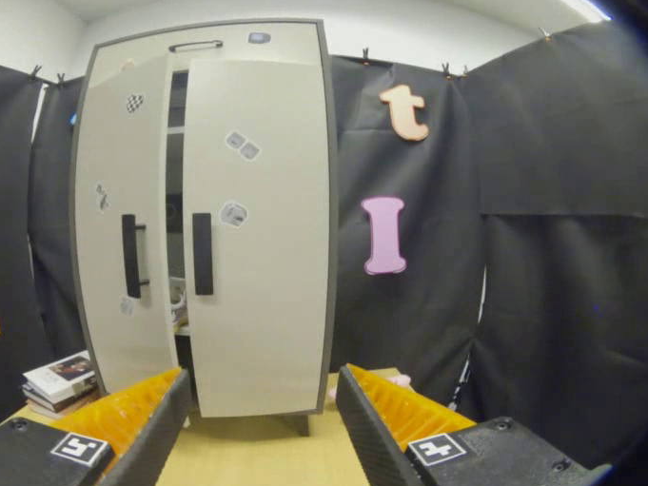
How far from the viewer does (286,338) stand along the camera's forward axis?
54.9cm

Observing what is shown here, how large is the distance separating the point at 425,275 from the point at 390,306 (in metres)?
0.200

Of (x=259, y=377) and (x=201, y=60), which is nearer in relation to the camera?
(x=201, y=60)

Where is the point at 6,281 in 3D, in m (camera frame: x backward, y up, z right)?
(-0.605, -0.144, -1.084)

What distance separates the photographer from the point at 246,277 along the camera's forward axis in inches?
19.60

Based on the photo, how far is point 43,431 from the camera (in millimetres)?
43

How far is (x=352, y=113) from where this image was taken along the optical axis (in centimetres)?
109.6

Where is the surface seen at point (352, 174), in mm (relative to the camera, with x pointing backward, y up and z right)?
(-1101, 286, 113)

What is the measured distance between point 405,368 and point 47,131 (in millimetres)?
1907

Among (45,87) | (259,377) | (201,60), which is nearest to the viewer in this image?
(201,60)

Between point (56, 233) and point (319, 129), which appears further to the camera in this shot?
point (56, 233)

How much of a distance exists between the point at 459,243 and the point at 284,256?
2.968 feet

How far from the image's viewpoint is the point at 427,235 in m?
1.156

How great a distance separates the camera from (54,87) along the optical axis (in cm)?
73.2

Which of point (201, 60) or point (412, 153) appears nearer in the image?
point (201, 60)

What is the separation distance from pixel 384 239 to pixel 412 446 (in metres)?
1.079

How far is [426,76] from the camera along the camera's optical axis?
1.107m

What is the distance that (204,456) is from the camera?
1.551 ft

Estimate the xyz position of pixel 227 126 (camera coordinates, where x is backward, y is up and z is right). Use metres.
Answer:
(-0.439, 0.217, -0.145)

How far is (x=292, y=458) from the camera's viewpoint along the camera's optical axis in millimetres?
510

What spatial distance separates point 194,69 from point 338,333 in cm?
107.8

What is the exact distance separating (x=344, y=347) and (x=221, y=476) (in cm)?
78.7

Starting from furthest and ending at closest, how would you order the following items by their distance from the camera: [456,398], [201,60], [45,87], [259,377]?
[456,398]
[45,87]
[259,377]
[201,60]
